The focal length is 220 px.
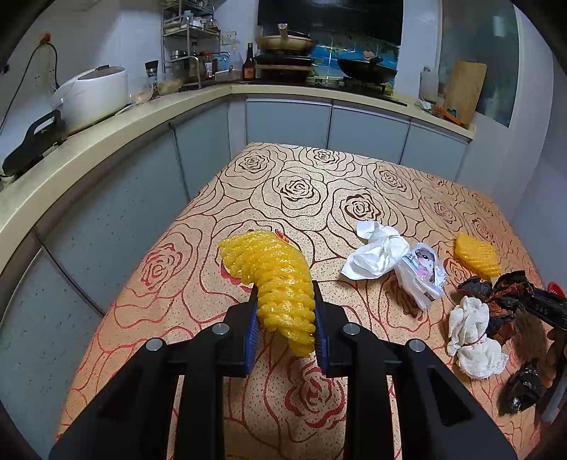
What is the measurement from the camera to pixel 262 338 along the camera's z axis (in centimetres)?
15.9

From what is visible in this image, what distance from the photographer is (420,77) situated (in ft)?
3.121

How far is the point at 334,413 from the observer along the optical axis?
0.113m

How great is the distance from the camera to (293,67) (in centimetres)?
74.9

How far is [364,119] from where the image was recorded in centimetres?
78.7

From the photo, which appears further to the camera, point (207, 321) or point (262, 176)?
point (262, 176)

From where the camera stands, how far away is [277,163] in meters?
0.388

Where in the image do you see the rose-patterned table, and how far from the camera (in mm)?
(293, 190), 317 mm

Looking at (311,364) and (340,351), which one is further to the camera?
(311,364)

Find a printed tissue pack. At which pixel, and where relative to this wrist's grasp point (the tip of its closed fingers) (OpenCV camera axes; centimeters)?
[421,270], offset (11.9, -0.4, 2.9)

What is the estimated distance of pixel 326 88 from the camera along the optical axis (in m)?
0.768

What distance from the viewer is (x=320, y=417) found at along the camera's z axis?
0.368ft

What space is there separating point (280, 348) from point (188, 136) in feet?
2.020

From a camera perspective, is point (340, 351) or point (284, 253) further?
point (284, 253)

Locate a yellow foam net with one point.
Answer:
(274, 279)

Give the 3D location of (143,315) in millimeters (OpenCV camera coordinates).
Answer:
(-128, 74, 160)

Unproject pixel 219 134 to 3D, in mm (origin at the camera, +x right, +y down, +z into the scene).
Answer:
(-258, -405, 787)

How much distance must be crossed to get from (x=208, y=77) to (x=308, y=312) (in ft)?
4.194

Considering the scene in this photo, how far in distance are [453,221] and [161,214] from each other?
627 mm

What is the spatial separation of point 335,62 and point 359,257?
4.603 feet
